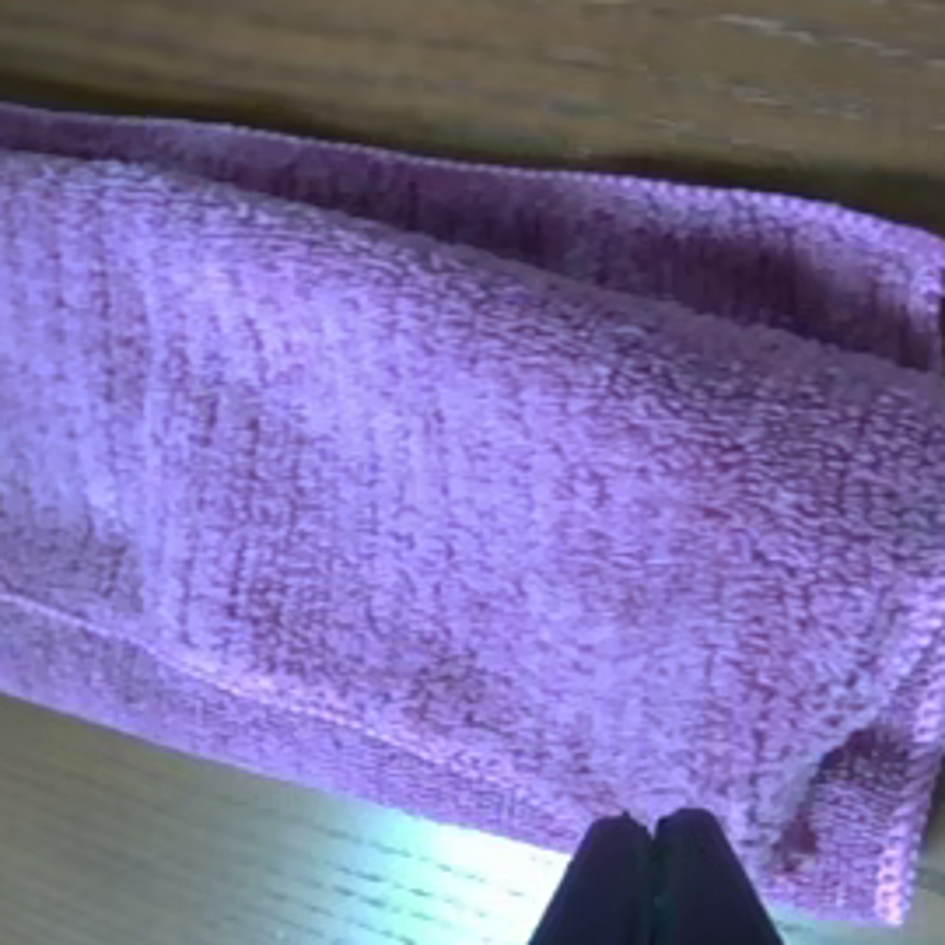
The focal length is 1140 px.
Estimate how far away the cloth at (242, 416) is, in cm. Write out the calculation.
Actual size ≈ 10.9 cm
Edge pixels: (161, 744), (312, 140)
Apparent size = √((312 - 161)² + (744 - 140)²) = 623 px
Distance = focal length · actual size / apparent size = 1140 · 10.9 / 623 = 19.9 cm
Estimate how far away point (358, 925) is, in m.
0.213
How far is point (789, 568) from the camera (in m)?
0.150
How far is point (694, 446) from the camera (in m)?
0.150
